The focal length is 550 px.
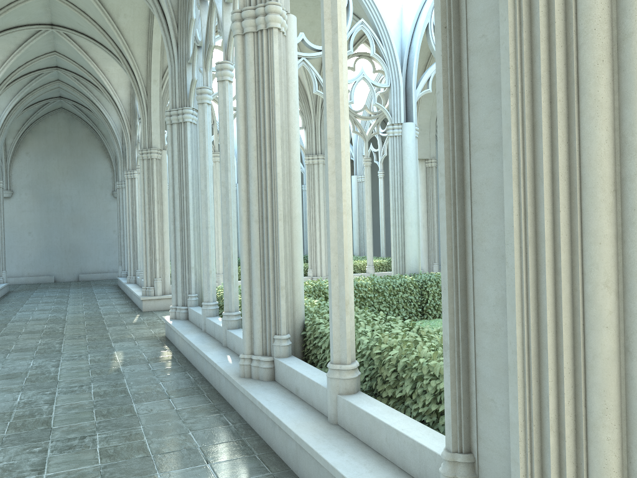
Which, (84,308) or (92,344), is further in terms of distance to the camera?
(84,308)

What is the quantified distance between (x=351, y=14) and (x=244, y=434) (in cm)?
892

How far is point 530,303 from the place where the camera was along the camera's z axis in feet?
6.69

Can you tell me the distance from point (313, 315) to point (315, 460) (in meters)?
2.45

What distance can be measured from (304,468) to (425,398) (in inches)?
40.0

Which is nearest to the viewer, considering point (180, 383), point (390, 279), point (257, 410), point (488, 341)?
point (488, 341)

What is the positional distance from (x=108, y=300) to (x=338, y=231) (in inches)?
548

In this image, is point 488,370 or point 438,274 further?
point 438,274

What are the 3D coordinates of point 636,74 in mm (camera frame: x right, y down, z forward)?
(1101, -570, 1912)

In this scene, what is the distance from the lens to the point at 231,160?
285 inches

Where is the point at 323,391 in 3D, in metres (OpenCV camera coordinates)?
(0.04, 1.20, 4.34)

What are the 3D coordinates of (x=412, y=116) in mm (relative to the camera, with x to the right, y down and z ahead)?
(1991, -2595, 11652)

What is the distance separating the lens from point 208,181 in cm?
835

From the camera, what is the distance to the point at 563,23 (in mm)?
2013

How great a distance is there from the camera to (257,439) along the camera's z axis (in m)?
4.85

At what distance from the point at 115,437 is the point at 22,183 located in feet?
73.9

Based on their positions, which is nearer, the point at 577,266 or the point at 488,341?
the point at 577,266

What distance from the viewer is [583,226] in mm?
1991

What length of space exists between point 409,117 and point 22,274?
1979 centimetres

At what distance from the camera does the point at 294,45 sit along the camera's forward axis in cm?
573

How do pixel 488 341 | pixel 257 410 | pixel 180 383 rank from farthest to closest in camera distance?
pixel 180 383 > pixel 257 410 > pixel 488 341

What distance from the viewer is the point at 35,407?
19.5ft

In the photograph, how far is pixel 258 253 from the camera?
553 cm
